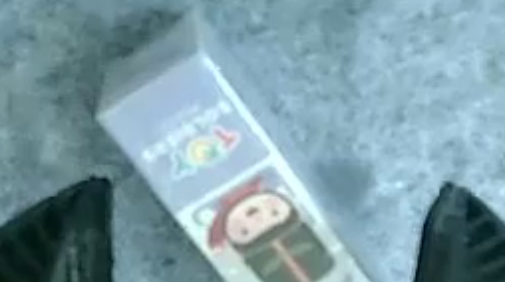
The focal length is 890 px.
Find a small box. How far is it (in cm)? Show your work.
Location: (181, 108)
Edges: (213, 265), (313, 194)
Span in pixels = √((313 - 213)² + (265 - 194)²) = 123 px
Physical span ≈ 1.6 cm
Depth = focal length · physical span / span in pixels = 890 · 1.6 / 123 = 11.6 cm
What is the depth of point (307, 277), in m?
0.12
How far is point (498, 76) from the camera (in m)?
0.12
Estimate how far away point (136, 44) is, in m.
0.12
